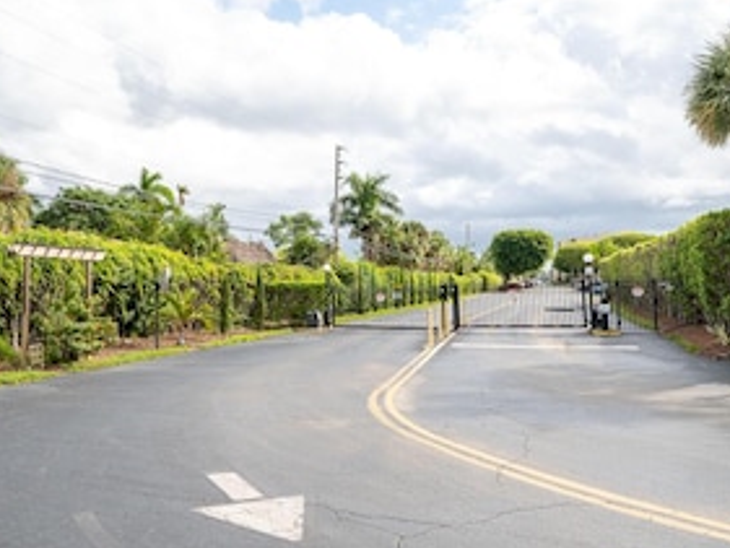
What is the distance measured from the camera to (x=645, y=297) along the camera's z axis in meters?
30.1

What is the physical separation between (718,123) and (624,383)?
9.00 meters

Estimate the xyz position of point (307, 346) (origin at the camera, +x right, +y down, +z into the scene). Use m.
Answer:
(-1.62, 1.91, 20.62)

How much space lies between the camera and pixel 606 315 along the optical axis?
24.4m

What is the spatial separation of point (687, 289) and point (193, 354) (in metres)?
13.4

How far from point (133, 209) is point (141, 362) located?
24.0 metres

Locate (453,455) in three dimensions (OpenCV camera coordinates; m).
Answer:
(0.73, 1.58, 7.02)

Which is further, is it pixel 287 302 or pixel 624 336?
pixel 287 302

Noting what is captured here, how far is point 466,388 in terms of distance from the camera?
1177cm

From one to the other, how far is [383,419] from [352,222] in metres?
53.9

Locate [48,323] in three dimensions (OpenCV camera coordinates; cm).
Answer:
(-669, 104, 1552)

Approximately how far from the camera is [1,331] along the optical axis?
52.0 feet

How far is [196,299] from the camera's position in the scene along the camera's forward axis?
84.0 ft

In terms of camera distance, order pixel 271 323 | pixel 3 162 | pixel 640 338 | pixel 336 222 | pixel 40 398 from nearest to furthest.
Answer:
pixel 40 398
pixel 640 338
pixel 271 323
pixel 3 162
pixel 336 222

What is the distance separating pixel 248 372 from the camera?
1394 cm

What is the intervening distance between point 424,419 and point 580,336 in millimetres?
15043

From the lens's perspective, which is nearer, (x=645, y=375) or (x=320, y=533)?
(x=320, y=533)

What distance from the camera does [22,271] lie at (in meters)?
16.2

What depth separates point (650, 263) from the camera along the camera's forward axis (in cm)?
2991

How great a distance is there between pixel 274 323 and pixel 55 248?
15.0 metres

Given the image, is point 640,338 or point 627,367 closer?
point 627,367

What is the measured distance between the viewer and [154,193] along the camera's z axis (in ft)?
129

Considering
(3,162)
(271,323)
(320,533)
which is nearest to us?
(320,533)
